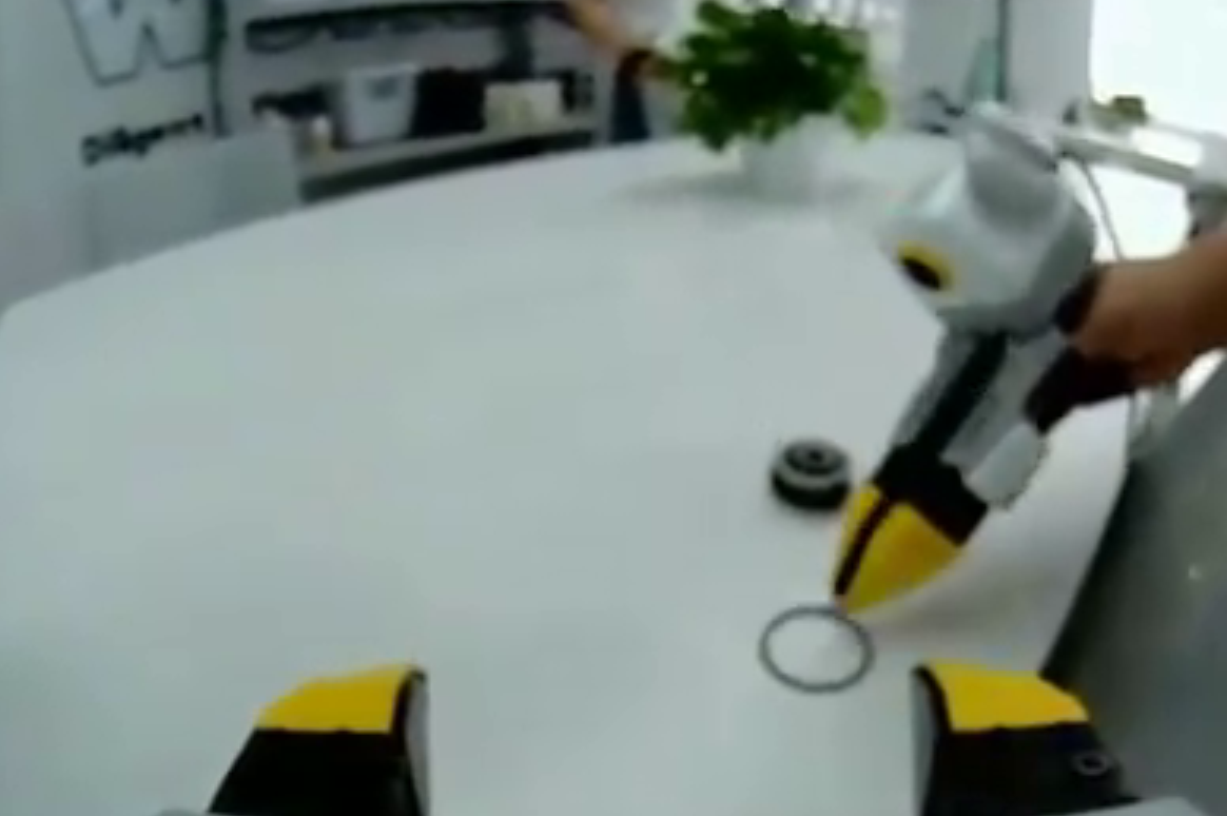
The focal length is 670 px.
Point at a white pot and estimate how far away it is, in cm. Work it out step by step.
Pixel: (782, 169)
Edge pixels: (741, 159), (826, 159)
Apparent size = 826 - 741 = 85 px
Real size ≈ 13.0 cm
Distance = focal length * real size / apparent size = 670 * 13.0 / 85 = 102.5 cm
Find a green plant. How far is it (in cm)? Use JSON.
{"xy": [754, 71], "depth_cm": 88.0}
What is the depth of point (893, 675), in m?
0.23
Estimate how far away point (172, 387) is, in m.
0.45
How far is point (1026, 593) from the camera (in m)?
0.26
